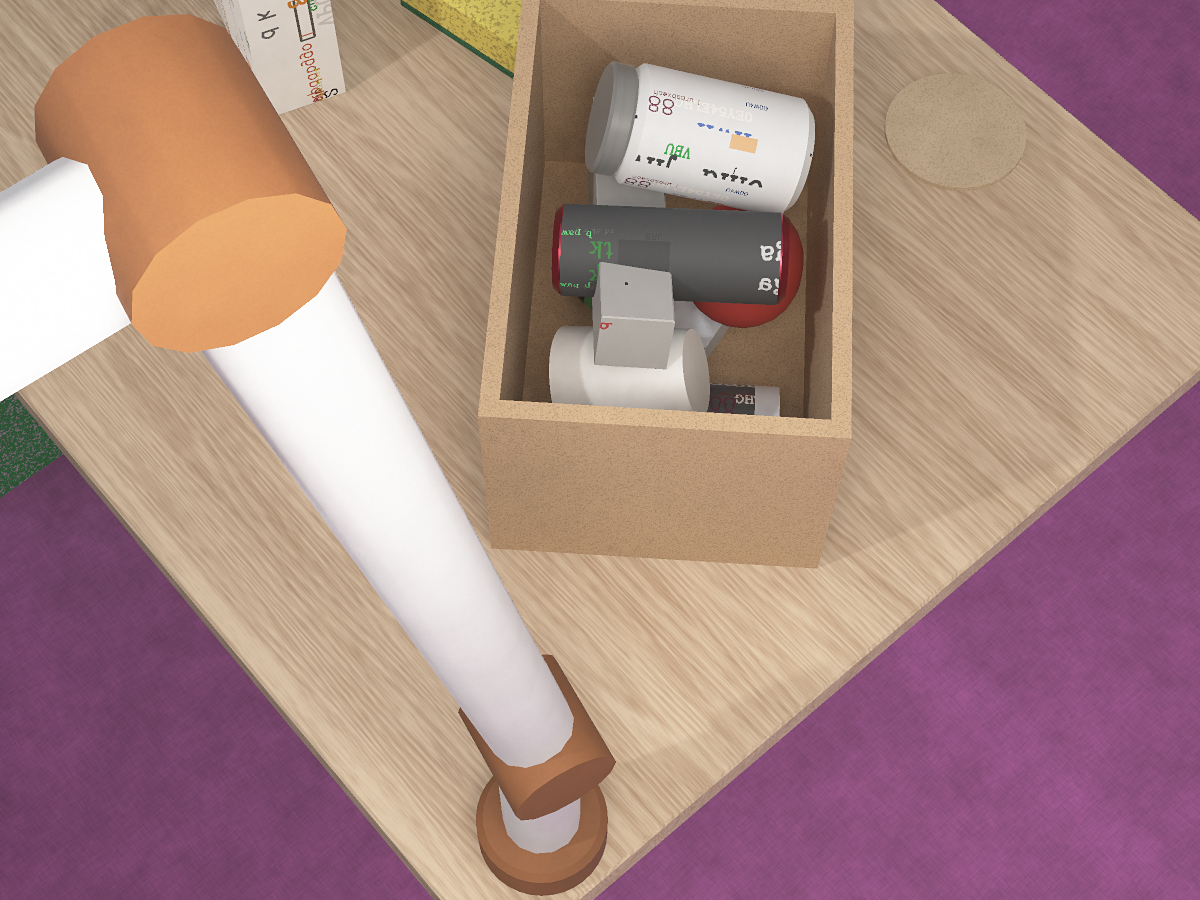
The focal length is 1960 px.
distance camera to the jar at <700, 137>	1.11 m
greater camera distance (the coaster at <955, 132>, the can at <677, 247>)	The coaster
real distance the can at <677, 247> to the jar at <700, 137>	0.06 m
estimated depth of pixel <540, 814>	0.97 m
distance camera to pixel <1049, 607>	2.21 m
